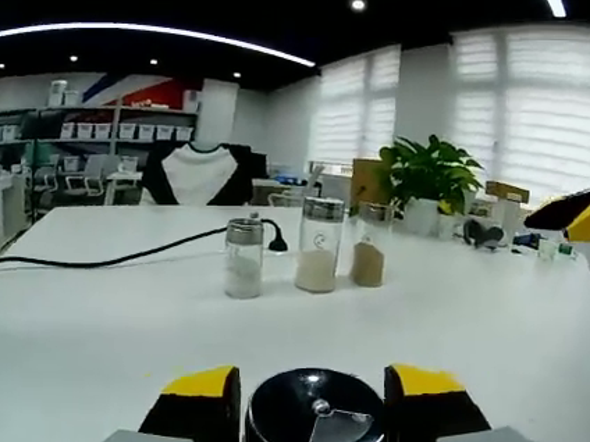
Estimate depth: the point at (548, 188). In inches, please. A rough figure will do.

The camera is 67 in from the point at (548, 188).

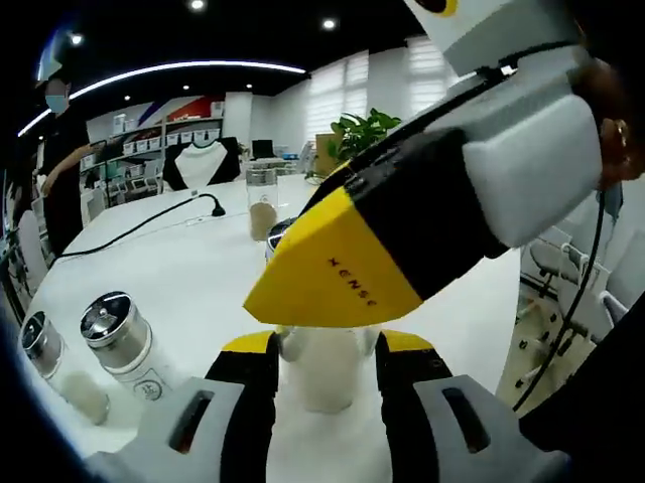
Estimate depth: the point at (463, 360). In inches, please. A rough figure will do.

The camera is 6 in from the point at (463, 360).

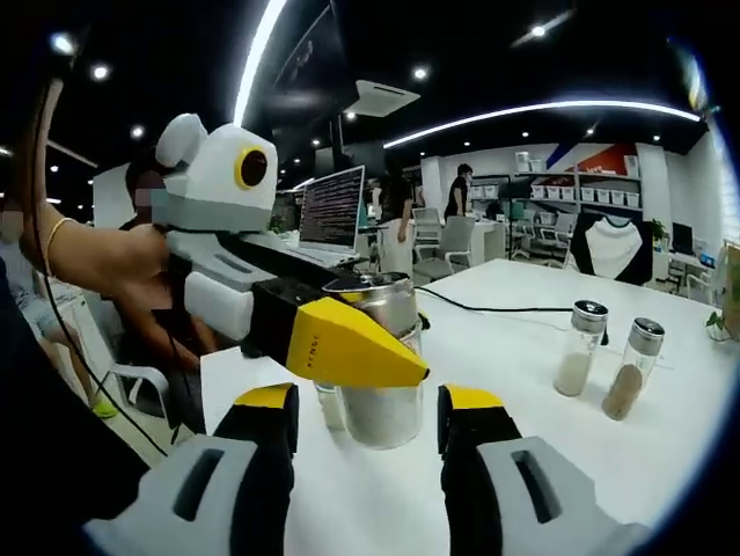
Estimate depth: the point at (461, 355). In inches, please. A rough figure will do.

The camera is 15 in from the point at (461, 355).

